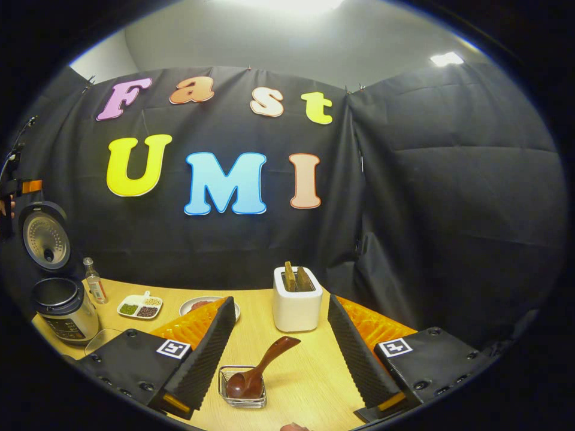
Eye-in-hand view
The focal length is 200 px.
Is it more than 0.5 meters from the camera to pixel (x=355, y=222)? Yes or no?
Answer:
Yes
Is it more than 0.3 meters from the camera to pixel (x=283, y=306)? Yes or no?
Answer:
Yes
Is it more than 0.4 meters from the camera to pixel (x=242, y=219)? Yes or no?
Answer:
Yes
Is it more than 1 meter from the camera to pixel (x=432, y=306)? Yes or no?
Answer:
No
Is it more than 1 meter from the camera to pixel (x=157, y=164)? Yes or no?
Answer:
No
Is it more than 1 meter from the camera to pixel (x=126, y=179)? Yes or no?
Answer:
No
